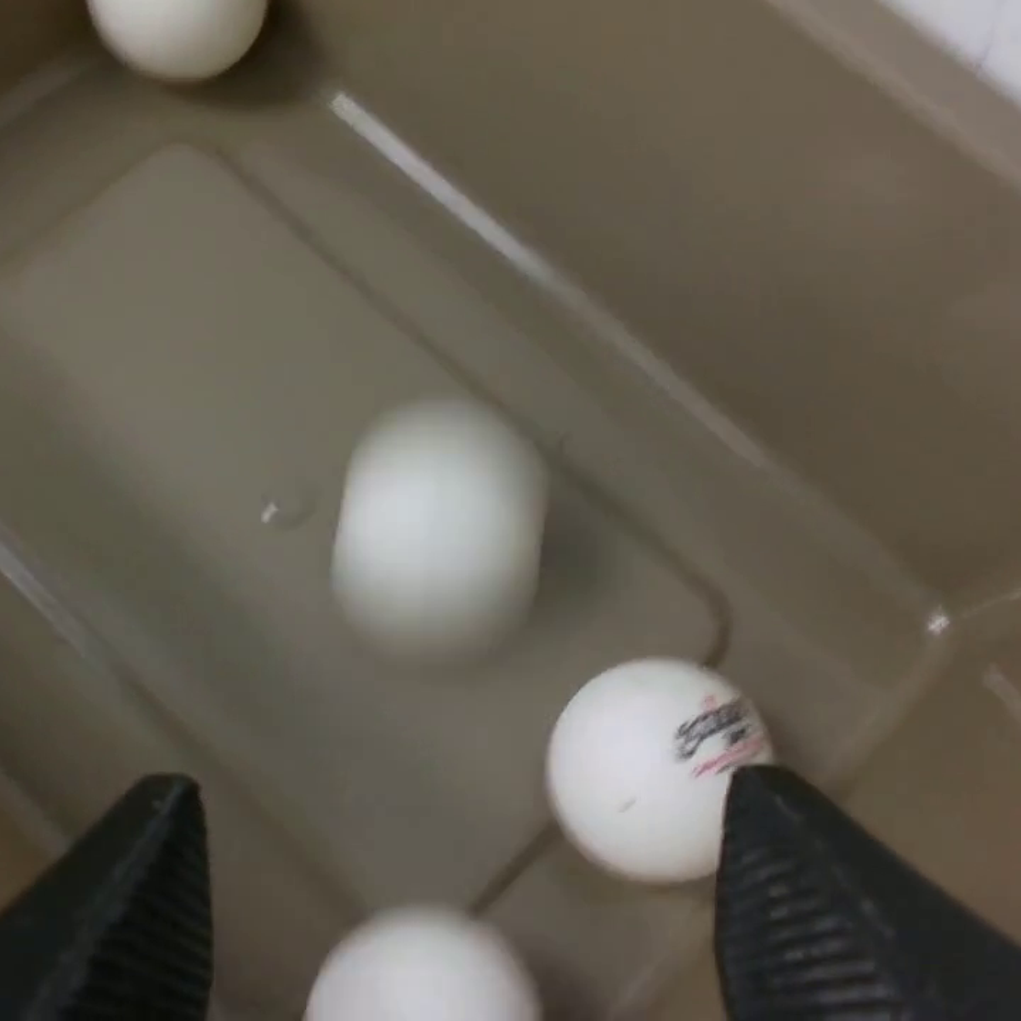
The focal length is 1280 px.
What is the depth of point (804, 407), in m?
0.26
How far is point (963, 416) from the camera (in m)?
0.23
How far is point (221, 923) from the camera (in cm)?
23.8
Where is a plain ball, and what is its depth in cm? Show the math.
Pixel: (444, 494)
Endpoints: (340, 516), (541, 544)
Size in pixels = √((541 − 340)² + (544 − 516)²) = 203 px
Physical size ≈ 3.9 cm
Distance = focal length × physical size / size in pixels = 1280 × 3.9 / 203 = 24.6 cm
